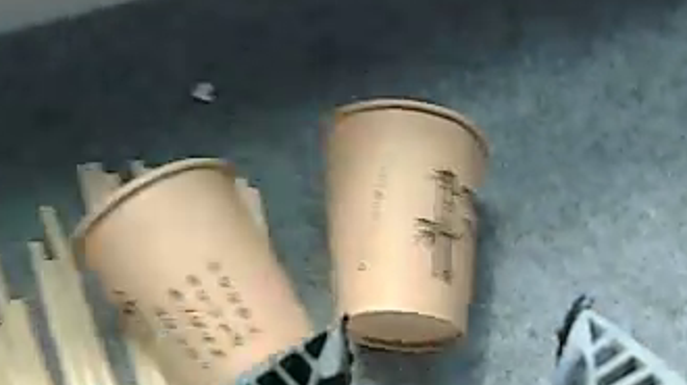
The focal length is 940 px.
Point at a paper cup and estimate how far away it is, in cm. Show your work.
Position in the image: (404, 157)
Endpoints: (408, 100), (408, 350)
Apparent span = 350 - 100 = 250 px
Physical span ≈ 10.7 cm
Depth = focal length · physical span / apparent span = 940 · 10.7 / 250 = 40.2 cm
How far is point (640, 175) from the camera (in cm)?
47.5
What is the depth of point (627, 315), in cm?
43.4
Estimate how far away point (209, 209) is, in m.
0.376
